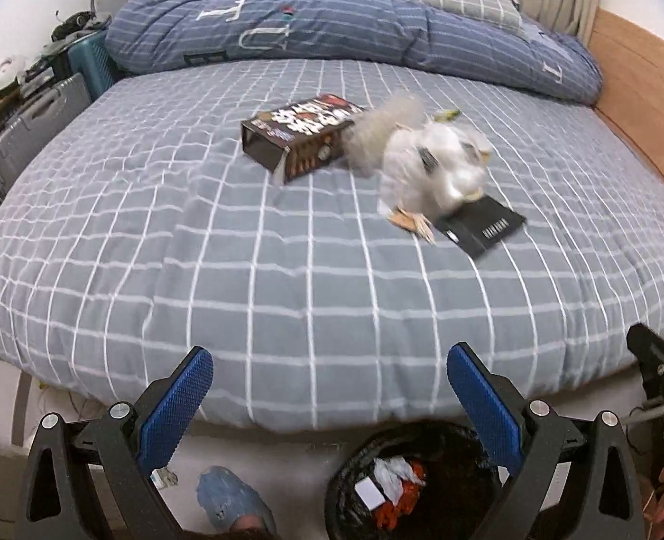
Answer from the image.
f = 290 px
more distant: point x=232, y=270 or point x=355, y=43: point x=355, y=43
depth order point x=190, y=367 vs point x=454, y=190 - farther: point x=454, y=190
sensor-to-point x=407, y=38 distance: 24 inches
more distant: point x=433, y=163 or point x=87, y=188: point x=87, y=188
